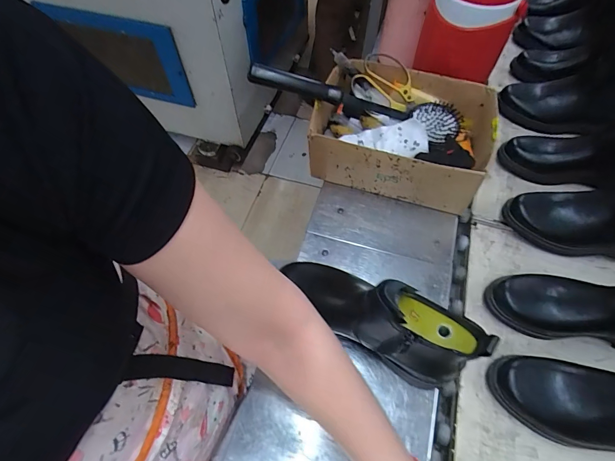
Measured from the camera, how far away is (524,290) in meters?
0.498

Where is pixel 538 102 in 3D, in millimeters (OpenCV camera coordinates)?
(453, -253, 698)

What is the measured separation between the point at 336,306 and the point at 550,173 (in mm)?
472

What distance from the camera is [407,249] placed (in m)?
0.548

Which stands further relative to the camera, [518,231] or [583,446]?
[518,231]

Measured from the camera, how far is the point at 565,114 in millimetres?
672

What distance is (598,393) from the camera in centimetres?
41.1

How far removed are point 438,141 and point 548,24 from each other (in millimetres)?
486

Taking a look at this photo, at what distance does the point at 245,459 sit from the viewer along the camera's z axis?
470 mm

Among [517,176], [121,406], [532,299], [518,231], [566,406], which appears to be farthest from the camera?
[517,176]

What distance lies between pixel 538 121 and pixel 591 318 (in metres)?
0.416

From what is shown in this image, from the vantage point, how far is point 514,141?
2.079ft

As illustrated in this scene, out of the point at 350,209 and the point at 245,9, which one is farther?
the point at 245,9

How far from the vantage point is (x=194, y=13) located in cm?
108.1

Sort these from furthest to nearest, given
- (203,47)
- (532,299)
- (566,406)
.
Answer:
1. (203,47)
2. (532,299)
3. (566,406)

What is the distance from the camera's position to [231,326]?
276 mm

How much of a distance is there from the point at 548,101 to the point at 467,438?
2.057 ft

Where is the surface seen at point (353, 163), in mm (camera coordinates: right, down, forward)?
(72, -104, 551)

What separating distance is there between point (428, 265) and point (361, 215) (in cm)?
13.0

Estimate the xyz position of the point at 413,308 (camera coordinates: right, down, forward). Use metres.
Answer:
(0.110, 0.081, 0.369)

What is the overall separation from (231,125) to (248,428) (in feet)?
3.860

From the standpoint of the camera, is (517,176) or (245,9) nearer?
(517,176)

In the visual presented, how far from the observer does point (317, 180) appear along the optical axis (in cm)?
151.5
